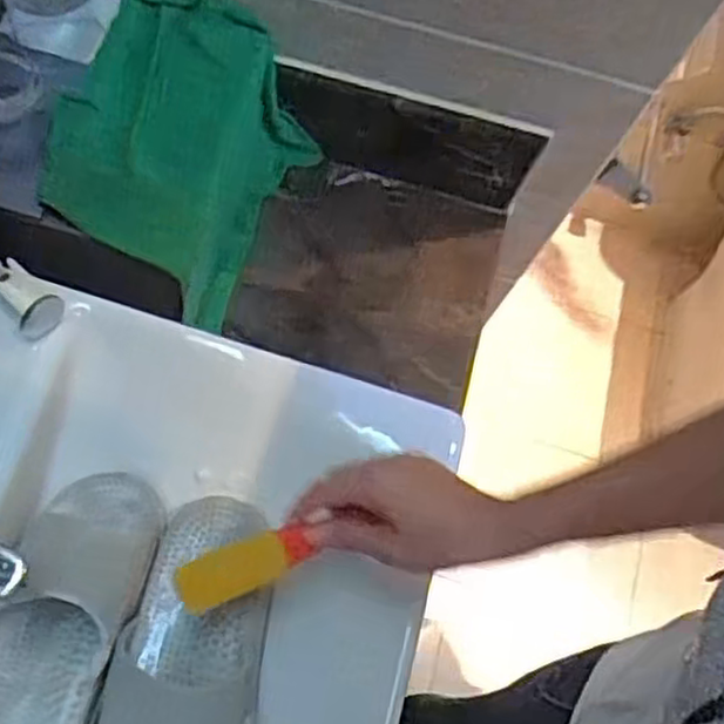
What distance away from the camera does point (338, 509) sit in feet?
1.690

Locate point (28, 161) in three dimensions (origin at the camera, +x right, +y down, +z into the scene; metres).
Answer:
(-0.262, -0.156, 0.627)

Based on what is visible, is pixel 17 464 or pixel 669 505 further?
pixel 17 464

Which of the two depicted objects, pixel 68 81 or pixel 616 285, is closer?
pixel 68 81

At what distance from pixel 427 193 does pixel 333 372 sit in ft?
1.021

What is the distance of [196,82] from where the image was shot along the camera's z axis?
0.781 m

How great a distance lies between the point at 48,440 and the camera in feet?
1.918

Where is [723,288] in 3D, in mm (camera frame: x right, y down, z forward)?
(566, -109, 1518)

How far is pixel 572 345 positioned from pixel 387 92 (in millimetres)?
943

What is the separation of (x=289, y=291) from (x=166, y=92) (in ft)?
0.714

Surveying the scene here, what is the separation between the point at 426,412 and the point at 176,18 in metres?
0.408

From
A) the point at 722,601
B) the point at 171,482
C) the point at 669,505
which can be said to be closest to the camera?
the point at 722,601

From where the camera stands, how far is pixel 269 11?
0.739 meters

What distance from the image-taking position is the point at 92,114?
0.694 meters

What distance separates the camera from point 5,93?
621mm

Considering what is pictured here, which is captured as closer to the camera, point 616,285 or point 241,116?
point 241,116

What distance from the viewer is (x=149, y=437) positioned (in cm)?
61.6

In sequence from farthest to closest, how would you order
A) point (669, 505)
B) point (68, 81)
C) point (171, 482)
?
point (68, 81) → point (171, 482) → point (669, 505)

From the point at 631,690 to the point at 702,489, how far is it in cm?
12.4

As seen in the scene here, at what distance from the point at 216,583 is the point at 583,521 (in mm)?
219

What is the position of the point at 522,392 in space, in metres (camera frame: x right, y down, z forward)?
(0.284, 0.066, 1.648)

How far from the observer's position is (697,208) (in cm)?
152.0

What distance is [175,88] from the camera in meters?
0.782
